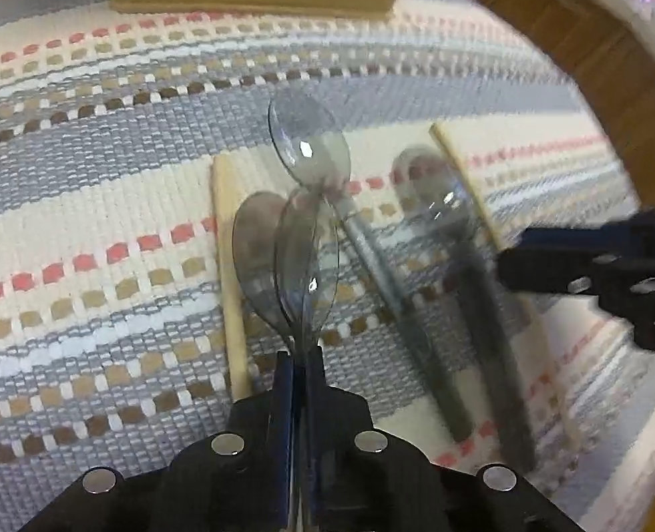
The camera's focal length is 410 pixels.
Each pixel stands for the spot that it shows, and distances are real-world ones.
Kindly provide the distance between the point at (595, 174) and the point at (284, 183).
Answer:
Between the point at (595, 174) and the point at (284, 183), the distance is 28.1 cm.
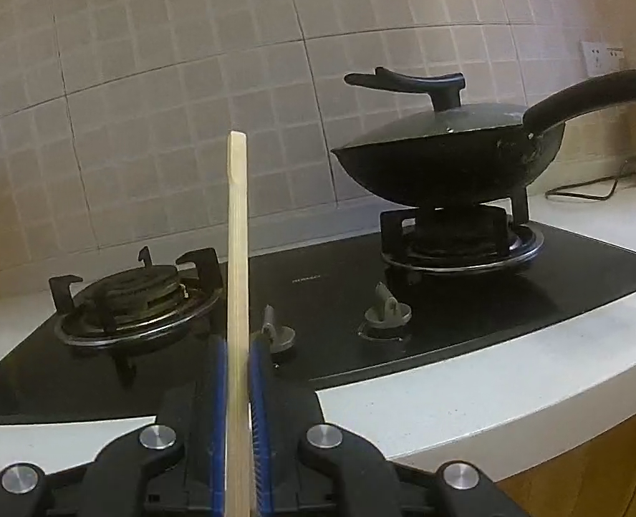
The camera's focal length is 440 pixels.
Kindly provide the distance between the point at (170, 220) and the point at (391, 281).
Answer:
Between the point at (170, 220) and the point at (391, 281), the distance is 45.6 cm.
